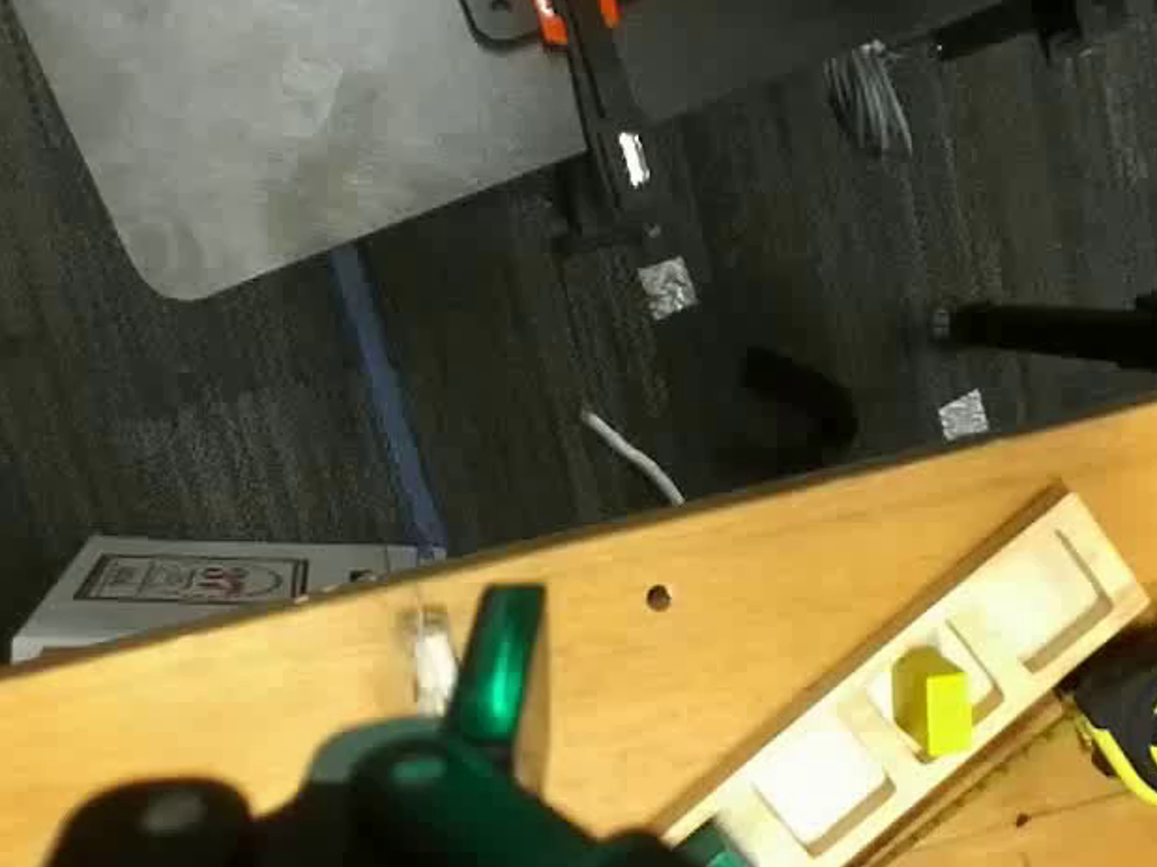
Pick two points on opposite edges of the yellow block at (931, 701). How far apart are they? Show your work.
Actual span ≈ 3.8 cm
Opposite edges: (916, 648), (948, 756)
Span in pixels = √((948 − 916)² + (756 − 648)²) = 113 px
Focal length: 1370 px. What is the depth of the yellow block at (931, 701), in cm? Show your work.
Distance from the camera = focal length × actual span ÷ span in pixels = 1370 × 3.8 ÷ 113 = 46.1 cm
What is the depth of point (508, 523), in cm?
134.3
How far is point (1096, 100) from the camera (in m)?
1.39
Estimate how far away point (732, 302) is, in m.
1.35
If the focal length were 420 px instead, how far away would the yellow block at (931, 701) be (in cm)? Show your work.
Distance from the camera = focal length × actual span ÷ span in pixels = 420 × 3.8 ÷ 113 = 14.1 cm
